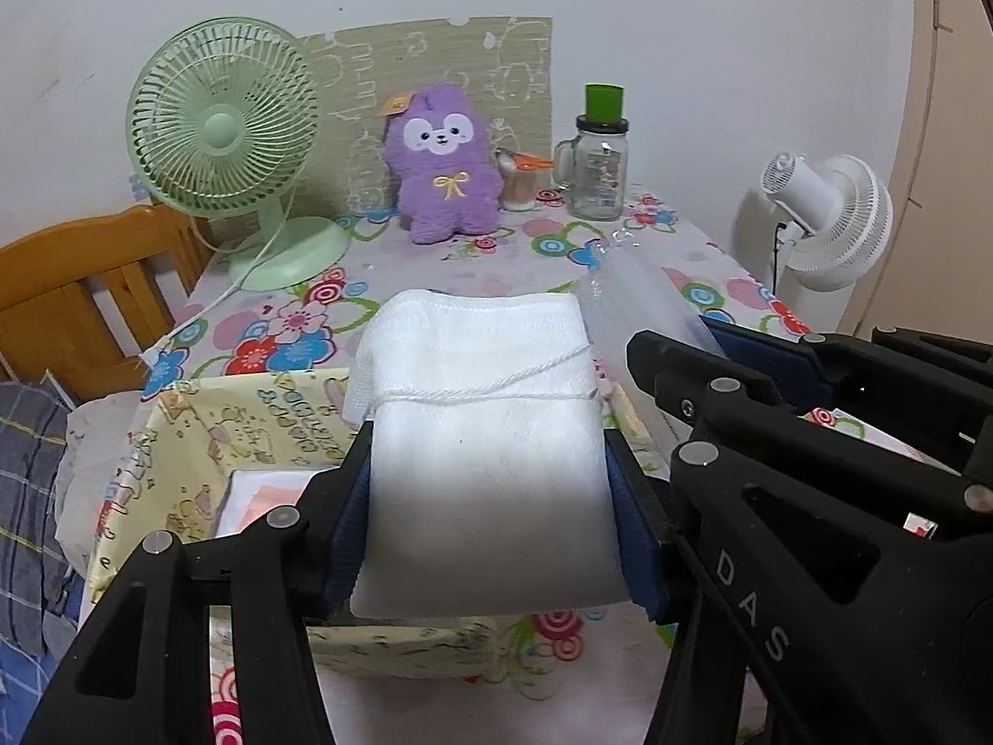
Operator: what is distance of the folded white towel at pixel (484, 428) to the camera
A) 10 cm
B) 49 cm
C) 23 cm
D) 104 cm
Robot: A
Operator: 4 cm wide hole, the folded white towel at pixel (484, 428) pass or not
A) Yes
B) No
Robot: B
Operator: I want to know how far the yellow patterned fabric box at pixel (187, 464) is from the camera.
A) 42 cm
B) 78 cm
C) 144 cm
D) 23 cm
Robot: D
